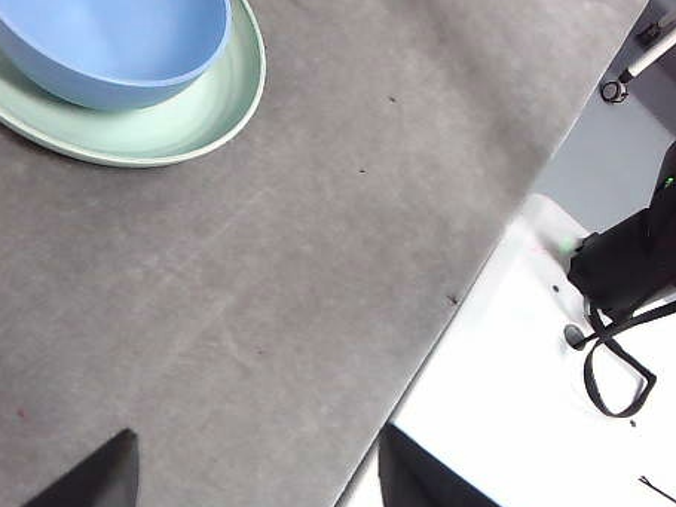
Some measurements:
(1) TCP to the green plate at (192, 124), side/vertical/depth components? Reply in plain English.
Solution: Should be 4 cm left, 2 cm up and 31 cm forward.
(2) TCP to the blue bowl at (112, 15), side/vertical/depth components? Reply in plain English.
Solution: Should be 9 cm left, 8 cm up and 34 cm forward.
